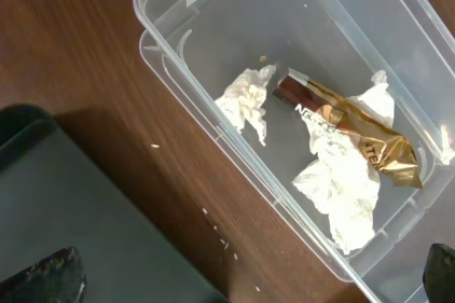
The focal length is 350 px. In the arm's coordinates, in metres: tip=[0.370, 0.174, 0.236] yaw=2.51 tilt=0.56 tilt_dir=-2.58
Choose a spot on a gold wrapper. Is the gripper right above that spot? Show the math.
Gold wrapper: at (384, 146)
Spot straight below the gripper: (198, 190)
Gap right in the image ≈ 0.168 m
Gap up in the image ≈ 0.045 m
Image right, in the arm's axes = (cos(yaw), sin(yaw)) = (cos(2.51), sin(2.51)) = (-0.807, 0.590)
Image up, in the arm's axes = (-sin(yaw), cos(yaw)) = (-0.590, -0.807)
Move = gap right × image right + gap up × image up = 0.168 × (-0.807, 0.590) + 0.045 × (-0.590, -0.807) = (-0.162, 0.063) m
Goal = tip + move = (0.370, 0.174) + (-0.162, 0.063) = (0.208, 0.237) m
Length of the move = √((-0.162)² + 0.063²) = 0.174 m
Lined up (within 0.02 m)? 0.174 ≥ 0.02, so no
